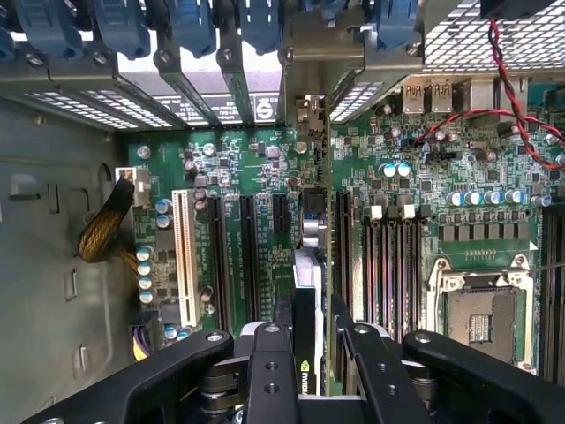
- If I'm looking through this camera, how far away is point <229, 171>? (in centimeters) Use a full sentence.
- The estimated depth of point <229, 171> from the camera is 22.4 centimetres.
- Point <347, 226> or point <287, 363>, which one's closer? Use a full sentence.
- Looking at point <287, 363> and point <347, 226>, the camera sits closer to point <287, 363>.
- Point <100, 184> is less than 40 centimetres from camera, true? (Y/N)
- Y.
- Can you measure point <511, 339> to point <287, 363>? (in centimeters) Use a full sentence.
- Measured point to point, point <511, 339> and point <287, 363> are 22.3 centimetres apart.
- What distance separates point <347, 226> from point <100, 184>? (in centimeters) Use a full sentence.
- Measured point to point, point <347, 226> and point <100, 184> are 15.1 centimetres apart.
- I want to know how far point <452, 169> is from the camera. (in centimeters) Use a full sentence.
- Seen from the camera, point <452, 169> lies at a depth of 22.9 centimetres.
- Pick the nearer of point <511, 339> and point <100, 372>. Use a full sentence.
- In this photo, of point <511, 339> and point <100, 372>, the one closer to the camera is point <100, 372>.
